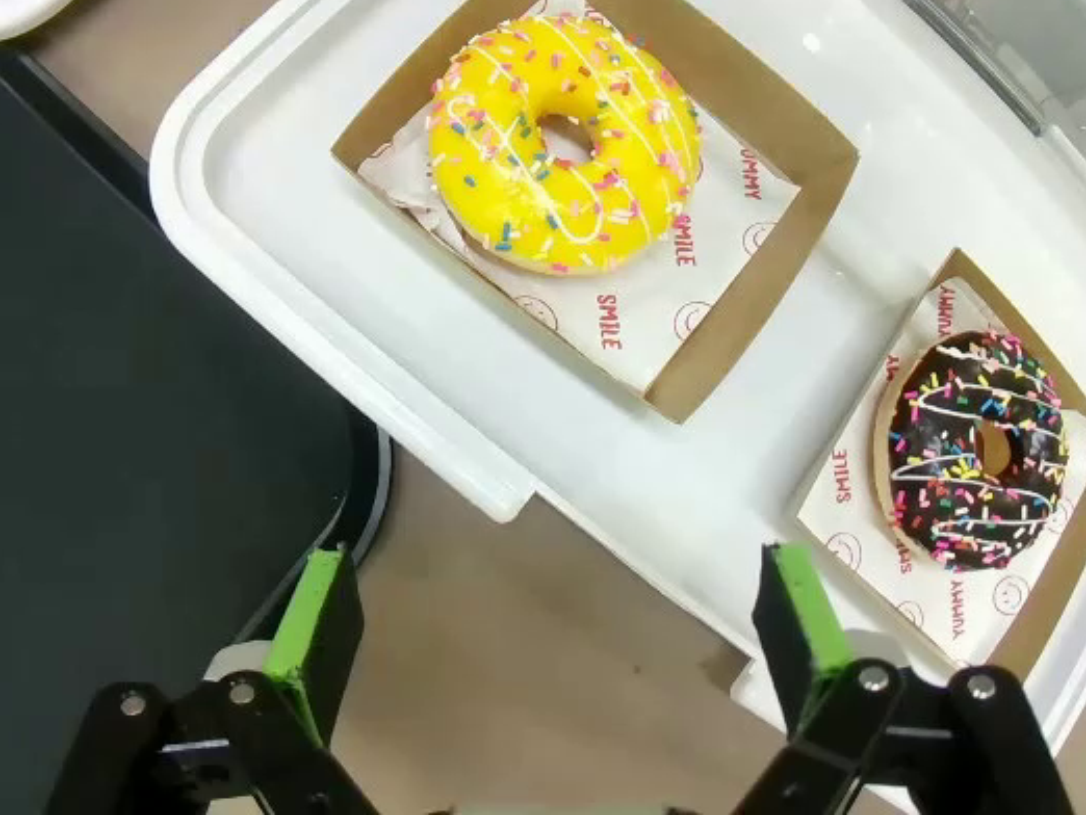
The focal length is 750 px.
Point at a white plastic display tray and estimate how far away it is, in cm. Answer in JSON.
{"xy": [259, 202], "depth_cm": 24.5}
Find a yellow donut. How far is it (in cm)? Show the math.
Location: (554, 217)
Endpoints: (449, 68), (670, 223)
Size in pixels = sqrt((670 - 449)^2 + (223 - 68)^2) = 270 px
Actual size: about 8.9 cm
Depth = focal length * actual size / size in pixels = 750 * 8.9 / 270 = 24.7 cm
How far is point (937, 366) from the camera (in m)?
0.245
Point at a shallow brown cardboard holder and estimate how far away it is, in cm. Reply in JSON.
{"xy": [716, 67], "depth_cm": 26.4}
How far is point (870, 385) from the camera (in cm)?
26.5
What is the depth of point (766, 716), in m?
0.228
